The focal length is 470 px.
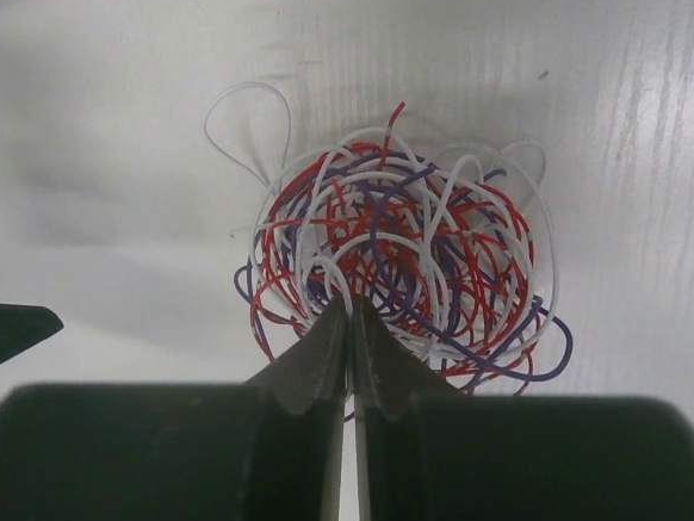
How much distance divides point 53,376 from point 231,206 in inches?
8.74

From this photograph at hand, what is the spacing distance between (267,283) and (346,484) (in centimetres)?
13.9

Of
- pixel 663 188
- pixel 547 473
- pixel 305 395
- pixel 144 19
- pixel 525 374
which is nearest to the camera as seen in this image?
pixel 547 473

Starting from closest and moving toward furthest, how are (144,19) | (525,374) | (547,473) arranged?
(547,473), (525,374), (144,19)

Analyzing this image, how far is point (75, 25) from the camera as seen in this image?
0.217 meters

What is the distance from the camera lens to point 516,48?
0.151 metres

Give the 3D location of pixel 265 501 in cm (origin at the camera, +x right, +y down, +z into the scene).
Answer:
(-0.7, 1.9, 3.7)

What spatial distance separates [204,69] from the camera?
0.199m

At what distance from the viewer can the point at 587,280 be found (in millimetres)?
169

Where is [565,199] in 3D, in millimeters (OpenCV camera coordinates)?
(77, -21, 162)

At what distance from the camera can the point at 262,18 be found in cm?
18.1

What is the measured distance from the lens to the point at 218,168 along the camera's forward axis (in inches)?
8.41

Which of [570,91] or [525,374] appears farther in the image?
[525,374]

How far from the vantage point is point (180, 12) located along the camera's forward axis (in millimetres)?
194

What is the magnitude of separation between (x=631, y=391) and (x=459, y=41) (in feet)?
0.479

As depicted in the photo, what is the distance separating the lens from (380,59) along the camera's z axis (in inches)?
6.66

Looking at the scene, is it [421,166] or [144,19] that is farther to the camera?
[144,19]

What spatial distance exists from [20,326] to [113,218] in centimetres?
6.9

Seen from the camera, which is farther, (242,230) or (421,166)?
(242,230)

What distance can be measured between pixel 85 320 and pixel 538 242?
0.885 ft

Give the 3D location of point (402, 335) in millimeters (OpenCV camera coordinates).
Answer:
(19, 26, 160)

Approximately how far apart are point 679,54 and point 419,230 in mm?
93

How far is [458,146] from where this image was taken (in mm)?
170
